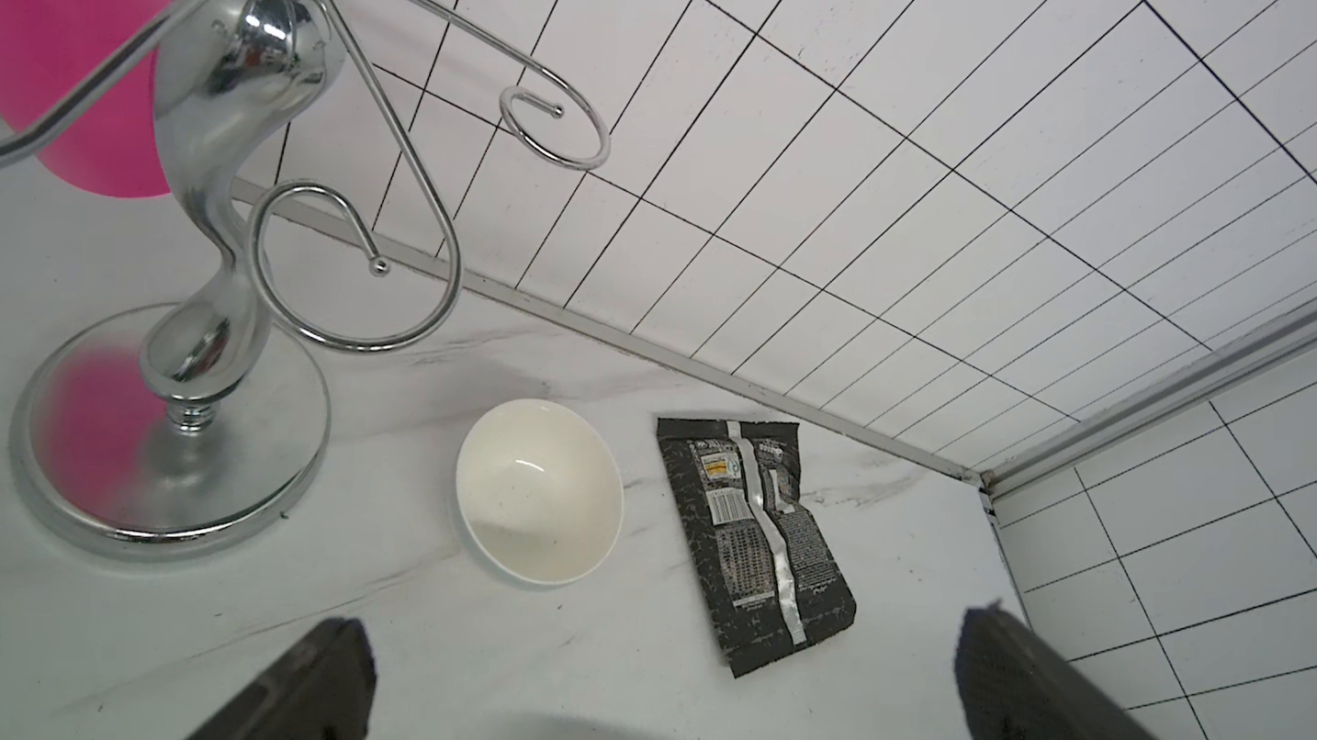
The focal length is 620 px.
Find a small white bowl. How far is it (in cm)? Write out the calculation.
Location: (539, 482)
Opposite edges: (465, 521), (614, 461)
Apparent span = √((614 − 465)² + (521 − 461)²) = 161 px
True span ≈ 11.0 cm
Depth = focal length × true span ÷ apparent span = 620 × 11.0 ÷ 161 = 42.4 cm
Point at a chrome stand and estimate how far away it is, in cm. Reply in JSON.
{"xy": [190, 463], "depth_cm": 35.3}
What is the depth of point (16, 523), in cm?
31.0
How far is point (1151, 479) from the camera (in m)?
0.746
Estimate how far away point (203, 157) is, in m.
0.220
